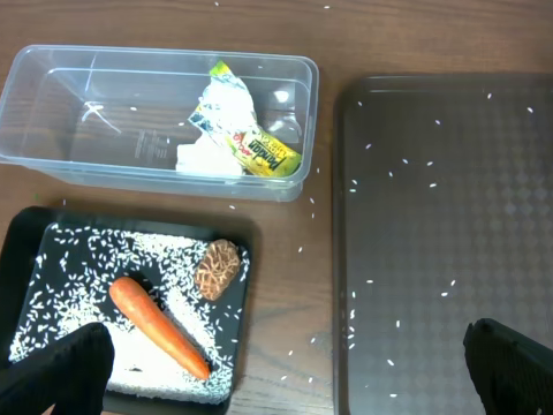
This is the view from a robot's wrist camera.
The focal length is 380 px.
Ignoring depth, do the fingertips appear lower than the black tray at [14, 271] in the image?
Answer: Yes
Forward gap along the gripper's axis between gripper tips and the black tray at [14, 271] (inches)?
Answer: 10.4 inches
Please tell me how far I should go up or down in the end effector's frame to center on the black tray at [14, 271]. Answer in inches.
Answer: 6.7 inches down
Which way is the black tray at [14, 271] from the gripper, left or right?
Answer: Left
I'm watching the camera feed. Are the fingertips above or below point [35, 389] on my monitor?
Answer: Above
